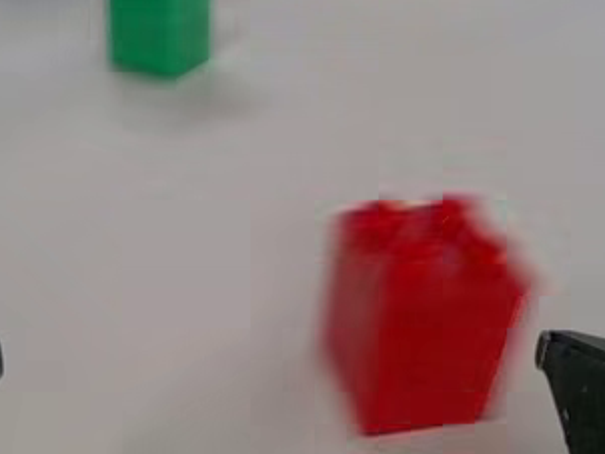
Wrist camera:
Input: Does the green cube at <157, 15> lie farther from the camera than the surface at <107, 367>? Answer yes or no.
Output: Yes
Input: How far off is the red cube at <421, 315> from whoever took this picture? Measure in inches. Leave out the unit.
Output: 6
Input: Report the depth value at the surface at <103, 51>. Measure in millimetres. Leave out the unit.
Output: 343
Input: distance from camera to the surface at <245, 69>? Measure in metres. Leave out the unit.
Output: 0.34
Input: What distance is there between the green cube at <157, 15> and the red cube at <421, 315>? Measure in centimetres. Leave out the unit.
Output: 20
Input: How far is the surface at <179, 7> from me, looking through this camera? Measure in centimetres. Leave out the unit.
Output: 31
